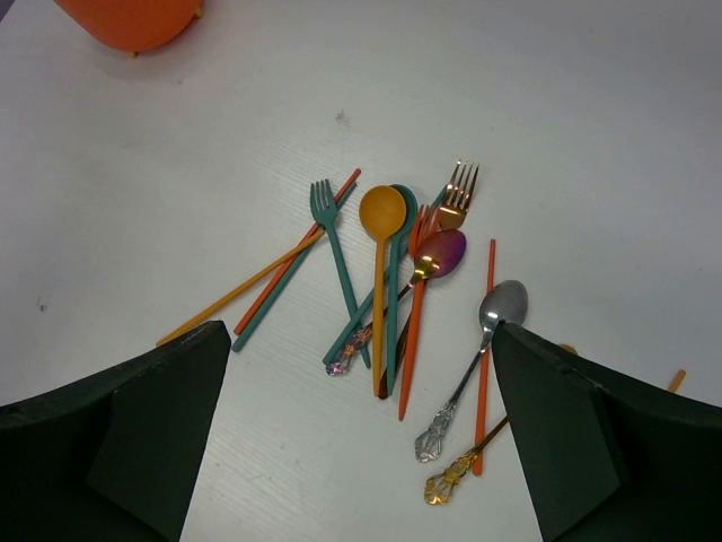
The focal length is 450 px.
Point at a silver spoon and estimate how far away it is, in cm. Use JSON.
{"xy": [504, 304], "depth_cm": 35.2}
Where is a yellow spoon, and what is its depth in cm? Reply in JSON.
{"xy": [381, 209], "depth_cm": 38.4}
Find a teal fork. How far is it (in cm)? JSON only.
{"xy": [324, 209], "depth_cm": 39.8}
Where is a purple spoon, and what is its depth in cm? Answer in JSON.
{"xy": [442, 248], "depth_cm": 36.9}
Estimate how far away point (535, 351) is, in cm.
11.1
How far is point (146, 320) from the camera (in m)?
0.420
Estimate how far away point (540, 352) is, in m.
0.109
